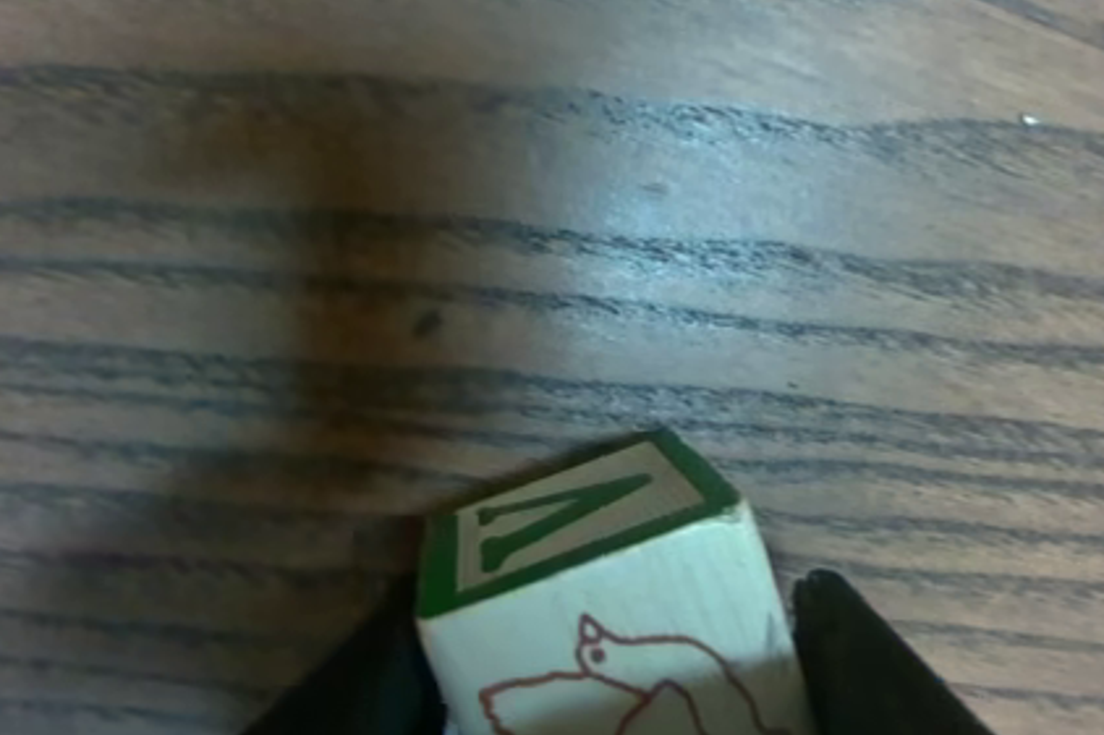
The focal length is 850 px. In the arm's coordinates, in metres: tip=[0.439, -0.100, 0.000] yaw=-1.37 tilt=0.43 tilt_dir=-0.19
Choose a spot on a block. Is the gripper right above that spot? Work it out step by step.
Block: at (582, 532)
Going straight down, the gripper lands at: (599, 619)
Gap right in the picture ≈ -0.003 m
Gap up in the picture ≈ 0.014 m
Picture right, in the arm's axes = (cos(yaw), sin(yaw)) = (cos(-1.37), sin(-1.37)) = (0.199, -0.980)
Picture up, in the arm's axes = (-sin(yaw), cos(yaw)) = (0.980, 0.199)
Move = gap right × picture right + gap up × picture up = -0.003 × (0.199, -0.980) + 0.014 × (0.980, 0.199) = (0.013, 0.006) m
New position = tip + move = (0.439, -0.100) + (0.013, 0.006) = (0.452, -0.094) m
Distance to move = √(0.013² + 0.006²) = 0.014 m
Lined up (within 0.02 m)? 0.014 < 0.02, so yes
